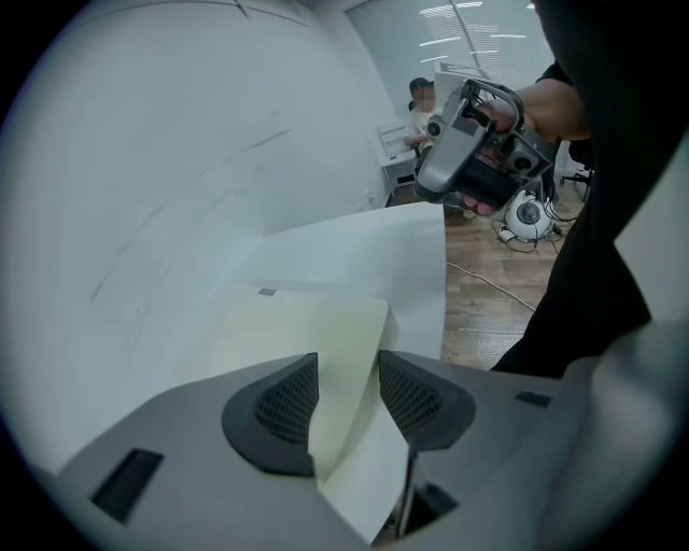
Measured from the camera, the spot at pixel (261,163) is 21.4 inches away.
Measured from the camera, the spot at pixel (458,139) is 3.5 inches away.
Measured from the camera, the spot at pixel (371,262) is 9.7 inches away.
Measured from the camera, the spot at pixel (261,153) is 21.1 inches away.
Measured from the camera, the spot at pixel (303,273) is 12.0 inches away.
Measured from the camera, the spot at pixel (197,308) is 15.4 inches away.
